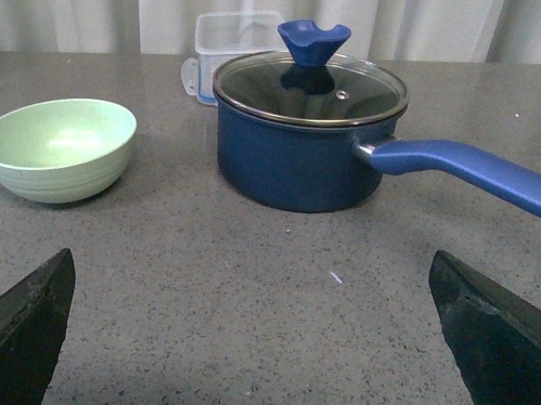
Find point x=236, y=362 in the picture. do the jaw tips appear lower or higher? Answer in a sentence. In the picture, the jaw tips appear higher than point x=236, y=362.
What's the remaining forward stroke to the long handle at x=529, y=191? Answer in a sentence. The approach-axis offset between the TCP and the long handle at x=529, y=191 is 120 mm.
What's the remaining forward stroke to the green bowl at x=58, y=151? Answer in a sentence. The approach-axis offset between the TCP and the green bowl at x=58, y=151 is 305 mm.
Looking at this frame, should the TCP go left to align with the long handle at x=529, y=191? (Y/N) N
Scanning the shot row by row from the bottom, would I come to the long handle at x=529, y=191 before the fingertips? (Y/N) N.
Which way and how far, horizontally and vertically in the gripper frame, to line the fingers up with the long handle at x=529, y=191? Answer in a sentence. To center the long handle at x=529, y=191 on the tool axis, the gripper moves 167 mm to the right and 60 mm down.
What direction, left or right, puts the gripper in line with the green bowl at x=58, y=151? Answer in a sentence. To line up with the green bowl at x=58, y=151, the gripper must shift left.
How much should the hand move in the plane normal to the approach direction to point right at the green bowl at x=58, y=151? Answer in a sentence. The sideways and vertical offset from the gripper's axis to the green bowl at x=58, y=151 is 160 mm to the left and 136 mm down.
